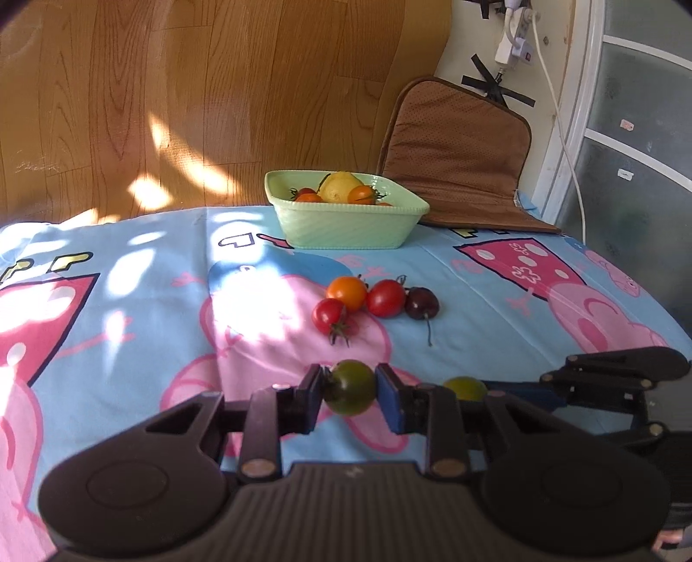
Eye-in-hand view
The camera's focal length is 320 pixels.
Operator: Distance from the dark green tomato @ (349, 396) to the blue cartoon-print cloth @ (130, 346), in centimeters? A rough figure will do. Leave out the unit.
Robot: 15
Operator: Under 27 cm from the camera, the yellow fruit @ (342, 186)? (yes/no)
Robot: No.
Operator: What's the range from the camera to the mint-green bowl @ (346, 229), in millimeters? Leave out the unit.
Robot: 313
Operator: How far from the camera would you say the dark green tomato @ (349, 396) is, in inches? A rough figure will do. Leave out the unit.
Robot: 6
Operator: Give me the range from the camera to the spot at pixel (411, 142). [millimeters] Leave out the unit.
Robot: 489
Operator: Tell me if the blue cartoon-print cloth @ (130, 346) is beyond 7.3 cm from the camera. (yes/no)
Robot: Yes.
